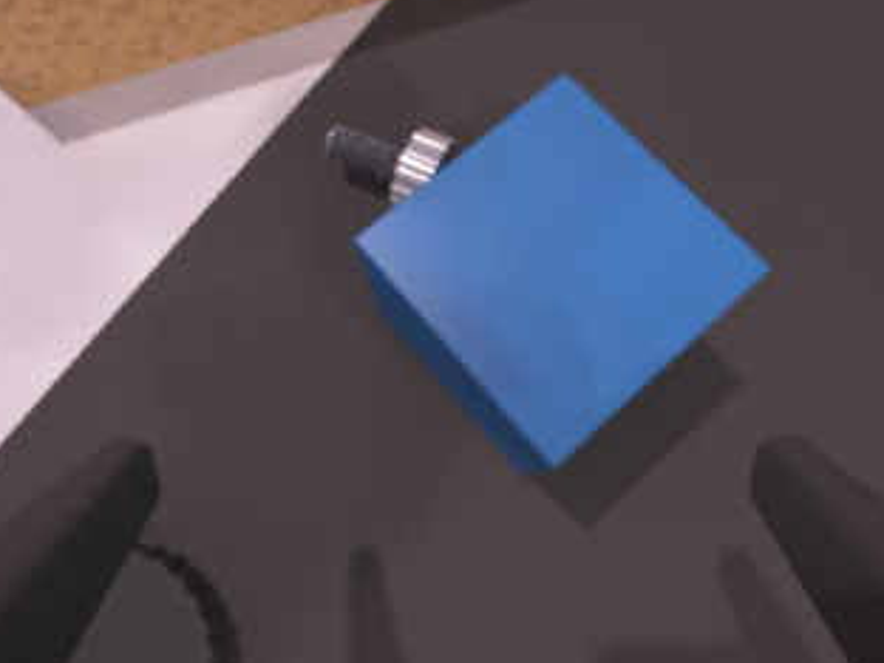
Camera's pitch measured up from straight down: 13°
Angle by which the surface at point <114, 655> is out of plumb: 90°
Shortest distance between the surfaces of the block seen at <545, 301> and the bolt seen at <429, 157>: 0.9 centimetres
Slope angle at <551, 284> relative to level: 0°
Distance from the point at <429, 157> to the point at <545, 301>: 6.1 centimetres
